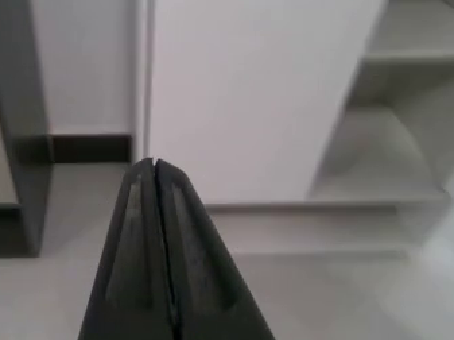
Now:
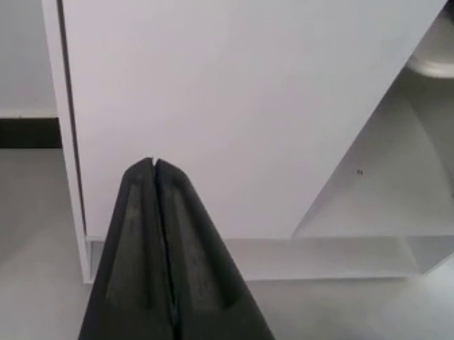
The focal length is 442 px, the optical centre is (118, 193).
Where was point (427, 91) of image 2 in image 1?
[400, 95]
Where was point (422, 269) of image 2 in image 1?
[417, 239]
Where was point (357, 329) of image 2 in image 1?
[369, 290]
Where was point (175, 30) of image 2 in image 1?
[217, 17]
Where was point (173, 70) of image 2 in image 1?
[214, 46]
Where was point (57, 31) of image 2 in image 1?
[143, 20]
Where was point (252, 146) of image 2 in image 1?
[269, 108]
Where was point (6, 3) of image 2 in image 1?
[76, 40]
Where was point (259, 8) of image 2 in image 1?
[268, 1]
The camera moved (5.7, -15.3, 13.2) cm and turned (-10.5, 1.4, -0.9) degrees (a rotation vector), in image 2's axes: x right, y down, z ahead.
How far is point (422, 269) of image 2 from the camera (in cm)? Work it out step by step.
Match in image 1: (417, 239)
Lens distortion: small
With the camera's turn undone = (417, 239) rotated by (10.5, -1.4, 0.9) degrees = (400, 162)
Shift in y = 162 - 269 = -107 px
Pixels from centre = 162 - 193 = -31 px
Depth = (focal length × move down - pixels from centre × move ahead) / shift = (442 × (-15.3) - (-31) × 13.2) / (-107) = (-6762.6 - (-409.2)) / (-107) = -6353.4 / (-107) = 59.4 cm
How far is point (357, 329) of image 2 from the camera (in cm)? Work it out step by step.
Match in image 1: (369, 290)
Lens distortion: small
With the camera's turn undone = (369, 290) rotated by (10.5, -1.4, 0.9) degrees = (348, 210)
Shift in y = 210 - 329 = -119 px
Pixels from centre = 210 - 193 = 17 px
Depth = (focal length × move down - pixels from centre × move ahead) / shift = (442 × (-15.3) - 17 × 13.2) / (-119) = (-6762.6 - 224.4) / (-119) = -6987 / (-119) = 58.7 cm
